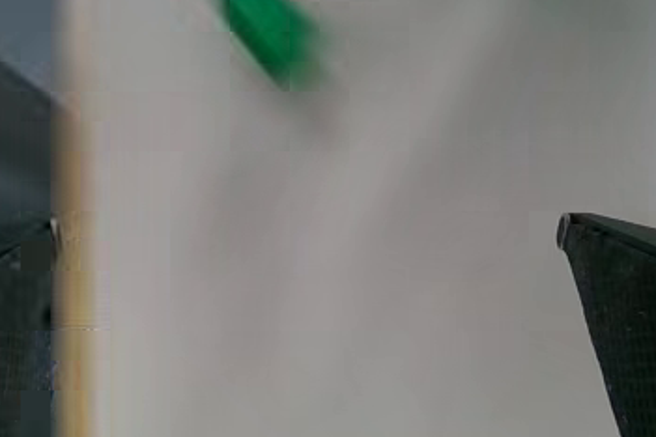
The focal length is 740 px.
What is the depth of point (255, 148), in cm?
17.5
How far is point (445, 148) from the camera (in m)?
0.170
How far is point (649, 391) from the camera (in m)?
0.081
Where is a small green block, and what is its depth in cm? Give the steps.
Position in the image: (266, 23)
Opposite edges: (239, 42), (290, 1)
Apparent size = √((290 − 239)² + (42 − 1)²) = 65 px
True size ≈ 1.6 cm
Depth = focal length × true size ÷ apparent size = 740 × 1.6 ÷ 65 = 18.2 cm
